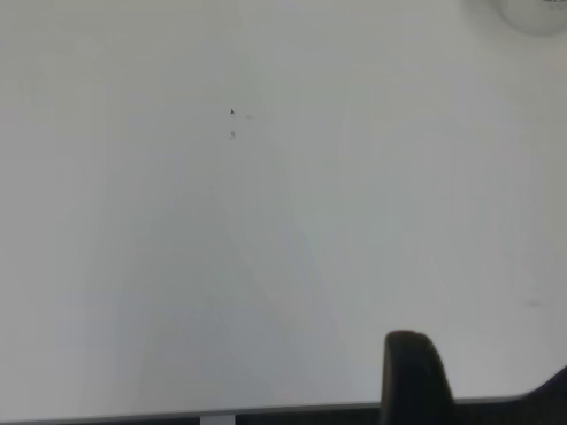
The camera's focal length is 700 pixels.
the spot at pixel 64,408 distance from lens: 47 cm
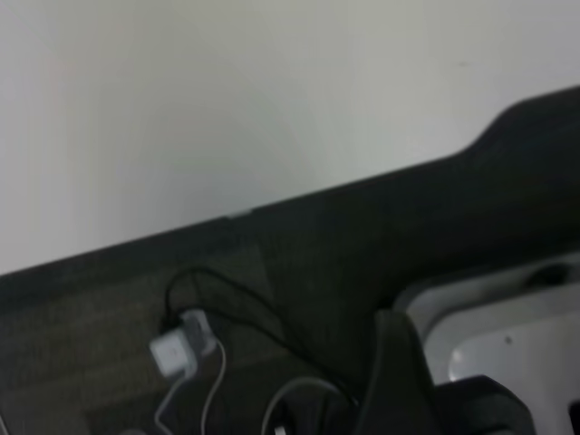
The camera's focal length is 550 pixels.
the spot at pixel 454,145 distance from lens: 43 cm
